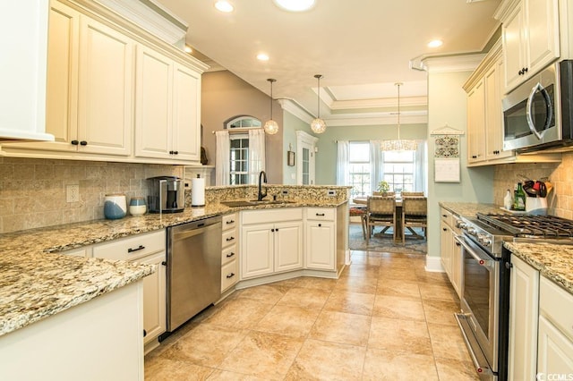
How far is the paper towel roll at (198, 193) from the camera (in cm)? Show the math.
Edge pixels: (198, 176), (198, 206)
Real span ≈ 31.6 cm
Span in pixels = 206 − 176 = 30 px
Focal length ≈ 320 px
Distance = focal length × real span ÷ span in pixels = 320 × 31.6 ÷ 30 = 337.1 cm
